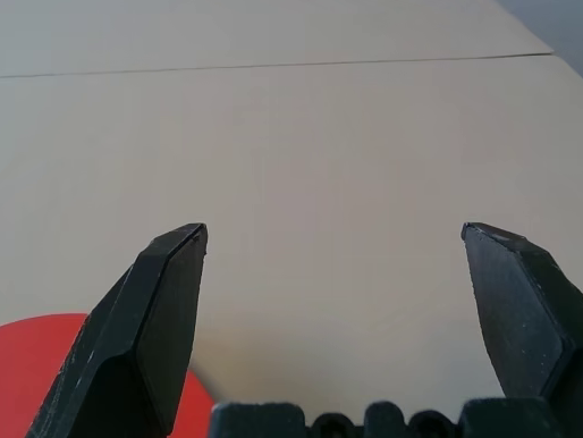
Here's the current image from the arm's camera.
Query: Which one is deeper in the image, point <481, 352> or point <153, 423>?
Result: point <481, 352>
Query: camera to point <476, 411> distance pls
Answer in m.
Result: about 0.062 m
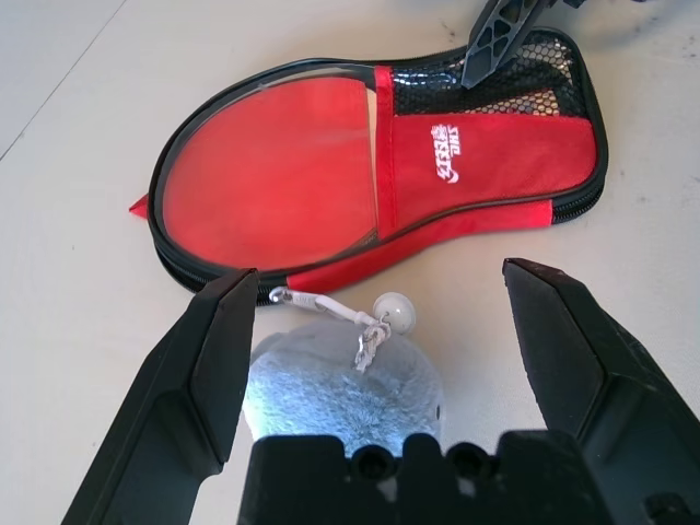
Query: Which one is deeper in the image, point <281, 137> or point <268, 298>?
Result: point <281, 137>
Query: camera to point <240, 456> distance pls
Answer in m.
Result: about 0.210 m
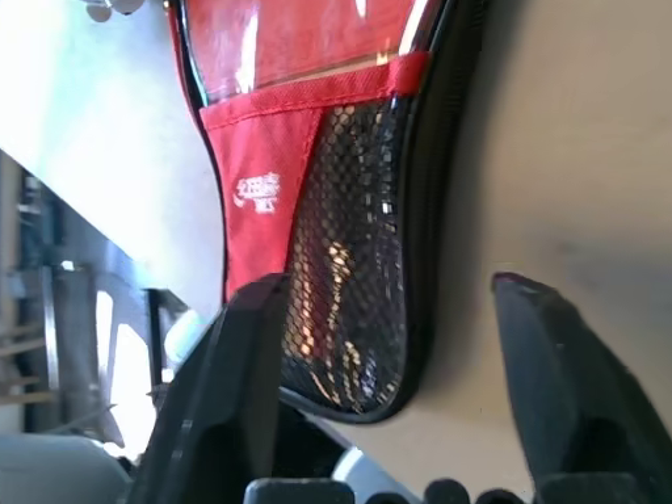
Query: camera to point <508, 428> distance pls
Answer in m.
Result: about 0.161 m
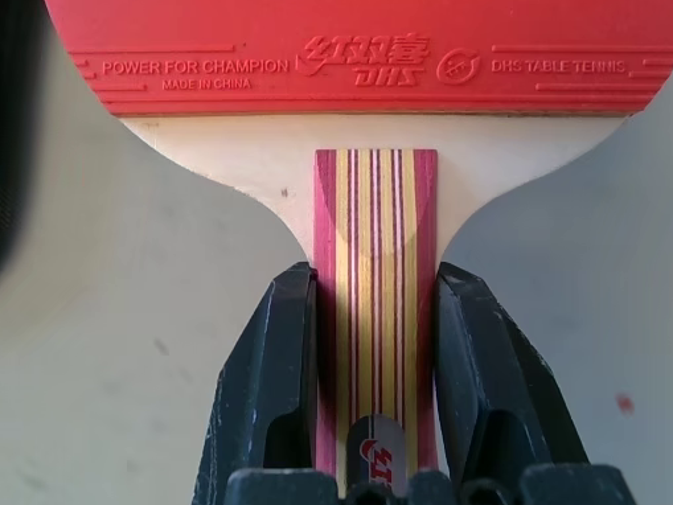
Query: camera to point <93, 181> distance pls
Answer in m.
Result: about 0.178 m
